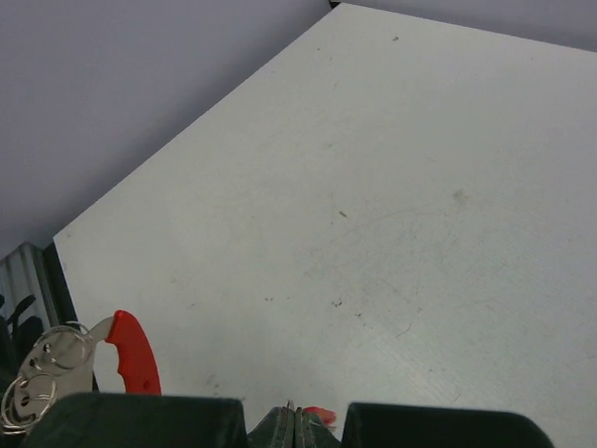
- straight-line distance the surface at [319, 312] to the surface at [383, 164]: 198 mm
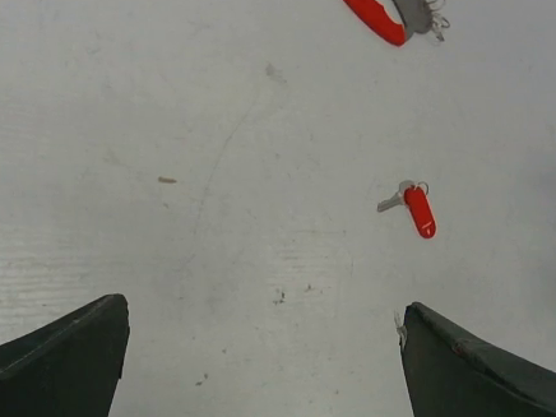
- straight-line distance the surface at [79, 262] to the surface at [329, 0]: 310 mm
